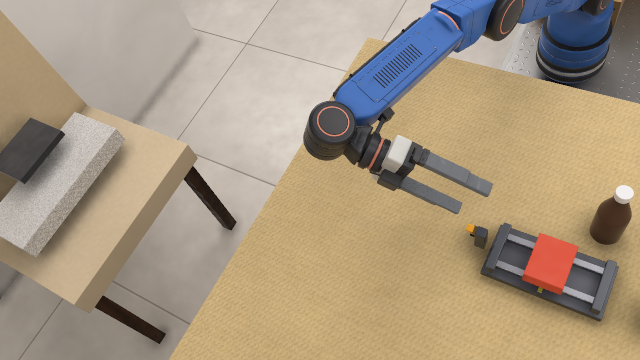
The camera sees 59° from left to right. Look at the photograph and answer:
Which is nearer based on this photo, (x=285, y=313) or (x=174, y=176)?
(x=285, y=313)

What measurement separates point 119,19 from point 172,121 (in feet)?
1.537

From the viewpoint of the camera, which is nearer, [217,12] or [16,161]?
[16,161]

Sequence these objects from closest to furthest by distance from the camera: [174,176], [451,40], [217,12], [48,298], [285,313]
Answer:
[451,40]
[285,313]
[174,176]
[48,298]
[217,12]

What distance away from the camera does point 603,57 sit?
174.1 cm

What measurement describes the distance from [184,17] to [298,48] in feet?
1.779

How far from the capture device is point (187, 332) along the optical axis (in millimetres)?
1168

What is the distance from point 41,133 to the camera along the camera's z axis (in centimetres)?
164.1

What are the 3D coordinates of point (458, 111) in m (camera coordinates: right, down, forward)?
(0.317, -0.157, 1.298)

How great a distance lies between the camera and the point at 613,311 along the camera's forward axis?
1.013m

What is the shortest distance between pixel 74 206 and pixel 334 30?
55.62 inches

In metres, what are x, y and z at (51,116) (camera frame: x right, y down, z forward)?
(-0.845, -0.200, 1.784)

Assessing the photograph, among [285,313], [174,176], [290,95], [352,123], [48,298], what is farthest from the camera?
[290,95]

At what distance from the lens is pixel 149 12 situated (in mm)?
2388

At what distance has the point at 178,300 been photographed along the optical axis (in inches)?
80.23

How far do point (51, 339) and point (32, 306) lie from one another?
17.6cm

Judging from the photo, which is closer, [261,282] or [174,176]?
[261,282]

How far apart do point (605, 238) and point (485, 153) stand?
297mm

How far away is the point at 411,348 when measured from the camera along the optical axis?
41.57 inches

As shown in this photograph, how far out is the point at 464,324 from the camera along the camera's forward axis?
1.057m

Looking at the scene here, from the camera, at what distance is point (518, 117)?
125.6cm

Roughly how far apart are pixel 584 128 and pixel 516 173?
18.0 cm

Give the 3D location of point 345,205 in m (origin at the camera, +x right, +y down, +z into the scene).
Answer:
(0.056, 0.056, 1.238)
